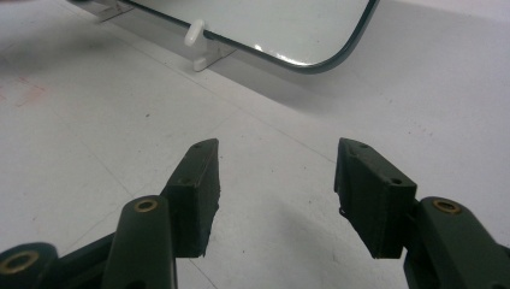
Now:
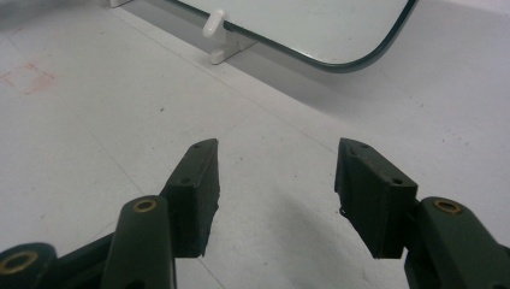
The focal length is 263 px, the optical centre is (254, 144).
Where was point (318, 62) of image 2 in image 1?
[291, 64]
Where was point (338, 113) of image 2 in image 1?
[313, 112]
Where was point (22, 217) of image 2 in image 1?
[14, 220]
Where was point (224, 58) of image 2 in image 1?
[206, 65]
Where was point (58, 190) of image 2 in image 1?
[49, 194]
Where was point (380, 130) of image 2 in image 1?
[352, 125]
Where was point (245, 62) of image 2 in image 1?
[227, 67]
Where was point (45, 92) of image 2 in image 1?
[35, 103]
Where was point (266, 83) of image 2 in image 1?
[246, 87]
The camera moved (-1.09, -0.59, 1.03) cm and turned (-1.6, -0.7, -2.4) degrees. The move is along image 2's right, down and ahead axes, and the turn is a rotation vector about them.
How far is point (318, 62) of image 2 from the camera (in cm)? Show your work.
Same point in image 1: (291, 64)
Lens distortion: small
Corrected for the turn = (291, 64) rotated by (1.6, 0.7, 2.4) degrees = (298, 57)
Shift in x = 298 − 318 = -20 px
Pixels from centre = 298 − 254 = 44 px
Depth = (focal length × move right − pixels from centre × move ahead) / shift = (263 × (-1.09) − 44 × 1.03) / (-20) = (-286.67 − 45.32) / (-20) = -331.99 / (-20) = 16.6 cm
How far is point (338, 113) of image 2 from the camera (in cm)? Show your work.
Same point in image 1: (313, 112)
Lens distortion: small
Corrected for the turn = (313, 112) rotated by (1.6, 0.7, 2.4) degrees = (318, 107)
Shift in x = 318 − 338 = -20 px
Pixels from centre = 318 − 254 = 64 px
Depth = (focal length × move right − pixels from centre × move ahead) / shift = (263 × (-1.09) − 64 × 1.03) / (-20) = (-286.67 − 65.92) / (-20) = -352.59 / (-20) = 17.6 cm
